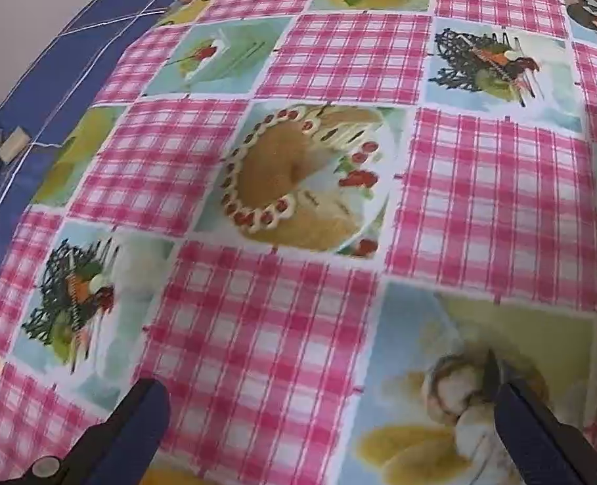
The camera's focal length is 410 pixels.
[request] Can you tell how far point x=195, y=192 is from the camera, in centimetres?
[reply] Roughly 26.7cm.
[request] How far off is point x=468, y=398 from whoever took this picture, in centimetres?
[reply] 16.9cm.
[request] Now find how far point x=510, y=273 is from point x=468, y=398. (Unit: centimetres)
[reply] It comes to 7.0cm.
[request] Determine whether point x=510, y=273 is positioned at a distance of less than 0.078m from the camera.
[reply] no
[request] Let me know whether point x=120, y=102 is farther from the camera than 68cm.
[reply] no
